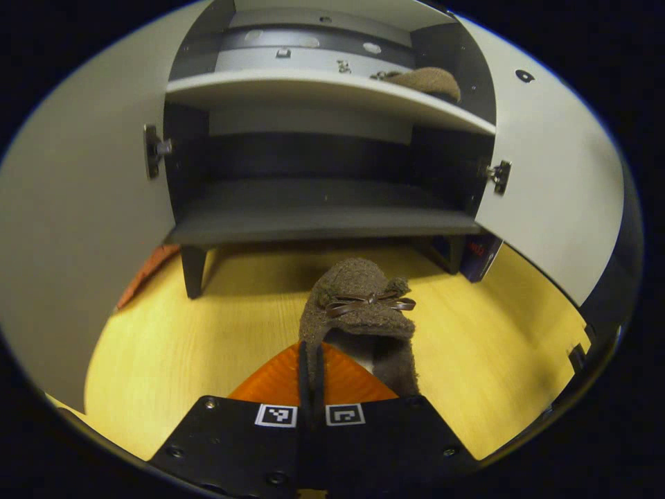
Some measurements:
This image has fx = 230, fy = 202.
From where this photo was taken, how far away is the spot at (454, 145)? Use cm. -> 34.5 cm.
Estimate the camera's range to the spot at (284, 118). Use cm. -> 37.3 cm.
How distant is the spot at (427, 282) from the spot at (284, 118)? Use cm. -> 45.3 cm.
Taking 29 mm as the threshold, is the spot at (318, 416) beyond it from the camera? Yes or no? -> Yes.
